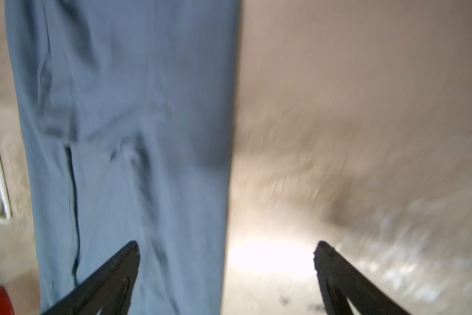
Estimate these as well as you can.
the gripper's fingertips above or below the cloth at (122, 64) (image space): Below.
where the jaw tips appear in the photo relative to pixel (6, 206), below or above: Below.
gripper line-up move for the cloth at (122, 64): 85 millimetres to the left / 81 millimetres up.
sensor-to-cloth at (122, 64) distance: 151 millimetres.
